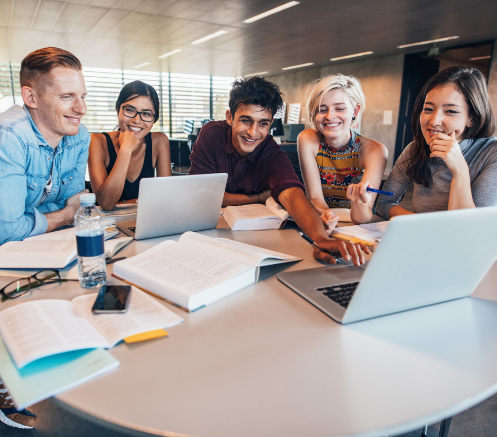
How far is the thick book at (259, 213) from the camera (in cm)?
147.2
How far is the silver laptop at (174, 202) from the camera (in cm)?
127.1
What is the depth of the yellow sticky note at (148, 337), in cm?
67.5
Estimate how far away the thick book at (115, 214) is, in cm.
163.2
